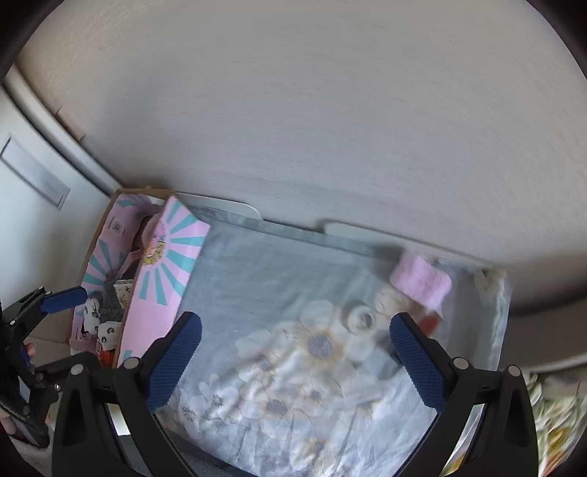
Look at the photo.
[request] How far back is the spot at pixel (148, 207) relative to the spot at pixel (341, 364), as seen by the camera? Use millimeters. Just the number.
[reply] 84
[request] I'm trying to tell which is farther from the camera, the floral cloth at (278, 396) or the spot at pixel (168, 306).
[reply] spot at pixel (168, 306)
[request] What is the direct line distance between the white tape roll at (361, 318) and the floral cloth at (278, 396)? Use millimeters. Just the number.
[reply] 150
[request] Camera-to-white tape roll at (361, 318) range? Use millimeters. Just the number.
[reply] 267
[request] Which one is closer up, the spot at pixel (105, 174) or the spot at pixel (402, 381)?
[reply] spot at pixel (402, 381)
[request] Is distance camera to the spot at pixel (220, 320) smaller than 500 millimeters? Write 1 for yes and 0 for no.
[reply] 1
